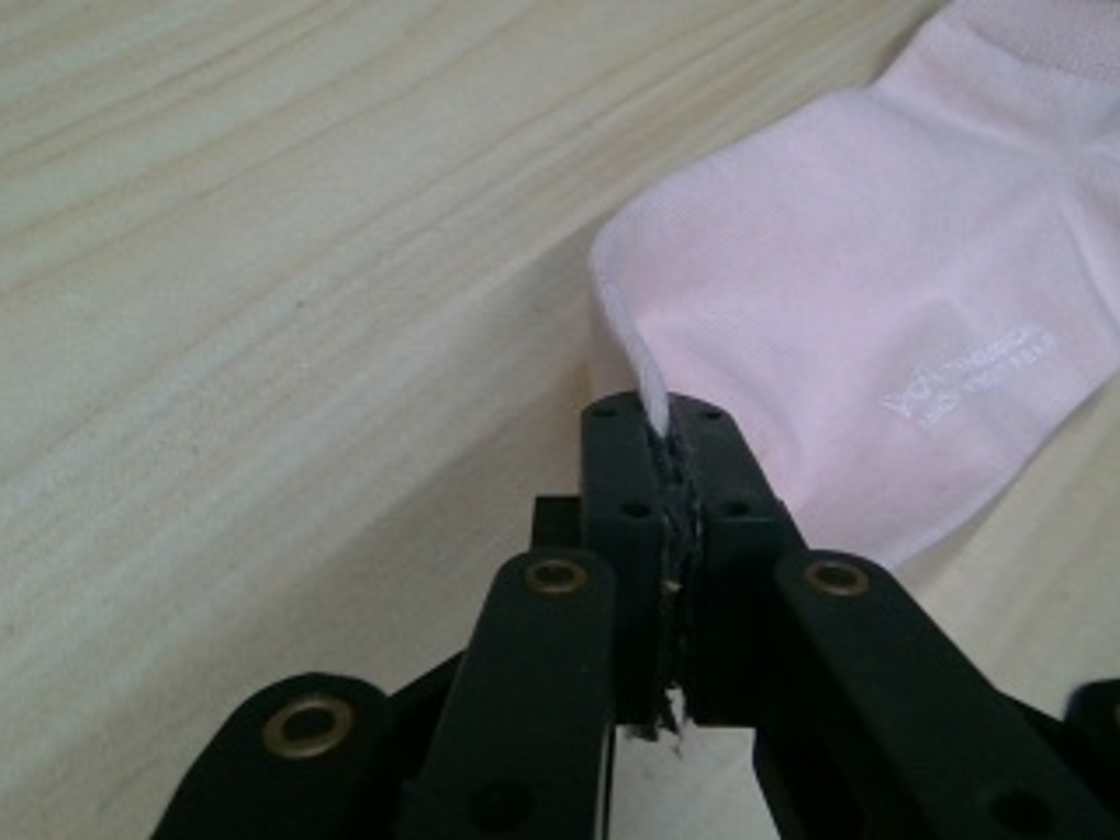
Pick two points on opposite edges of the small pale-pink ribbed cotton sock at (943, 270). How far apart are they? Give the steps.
True span ≈ 7.8 cm
Opposite edges: (836, 96), (1045, 436)
Span in the image = sqrt((1045 - 836)^2 + (436 - 96)^2) = 399 px
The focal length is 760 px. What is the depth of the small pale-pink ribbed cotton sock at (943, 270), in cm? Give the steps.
Depth = focal length * true span / span in the image = 760 * 7.8 / 399 = 14.9 cm
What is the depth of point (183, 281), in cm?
12.1
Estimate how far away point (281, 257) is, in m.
0.13
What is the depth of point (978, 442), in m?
0.13
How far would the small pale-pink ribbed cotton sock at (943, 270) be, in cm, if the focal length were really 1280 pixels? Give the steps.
Depth = focal length * true span / span in the image = 1280 * 7.8 / 399 = 25.0 cm
